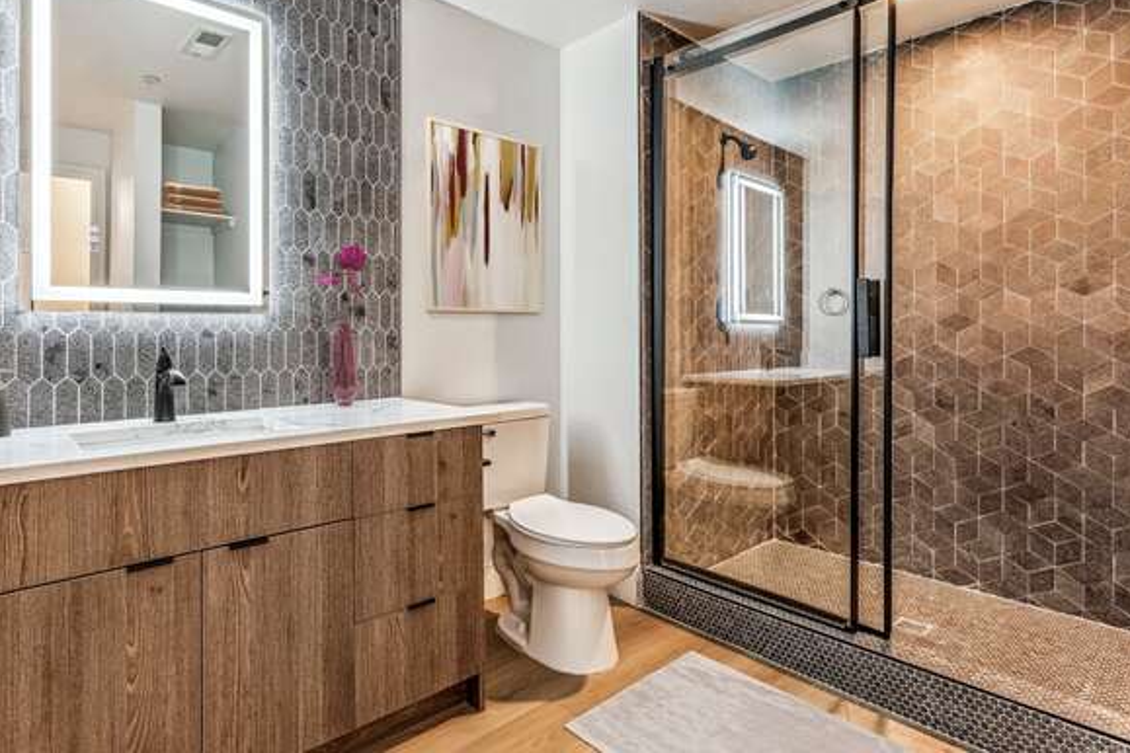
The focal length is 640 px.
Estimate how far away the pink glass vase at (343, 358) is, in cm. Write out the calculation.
Edges: (343, 321), (345, 406)
Real size ≈ 28.3 cm
Size in the image = √((345 − 343)² + (406 − 321)²) = 85 px
Distance = focal length × real size / size in the image = 640 × 28.3 / 85 = 213.1 cm
